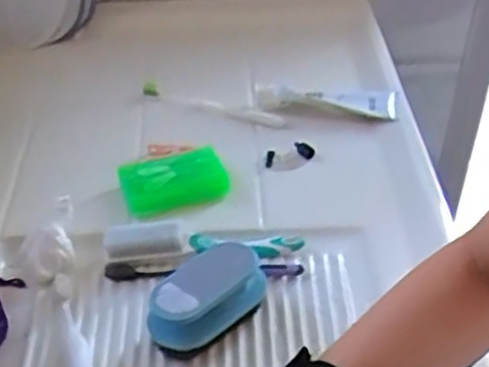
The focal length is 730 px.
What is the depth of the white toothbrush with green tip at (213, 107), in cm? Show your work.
Edges: (142, 88), (287, 125)
Physical size across the line of sight ≈ 17.8 cm
Apparent size = √((287 − 142)² + (125 − 88)²) = 150 px
Depth = focal length × physical size ÷ apparent size = 730 × 17.8 ÷ 150 = 86.6 cm
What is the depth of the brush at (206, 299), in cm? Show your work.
Edges: (150, 339), (259, 259)
Physical size across the line of sight ≈ 11.4 cm
Apparent size = √((259 − 150)² + (339 − 259)²) = 135 px
Depth = focal length × physical size ÷ apparent size = 730 × 11.4 ÷ 135 = 61.6 cm
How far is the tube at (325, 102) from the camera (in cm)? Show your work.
Edges: (256, 101), (396, 106)
Physical size across the line of sight ≈ 16.3 cm
Apparent size = √((396 − 256)² + (106 − 101)²) = 140 px
Depth = focal length × physical size ÷ apparent size = 730 × 16.3 ÷ 140 = 85.0 cm
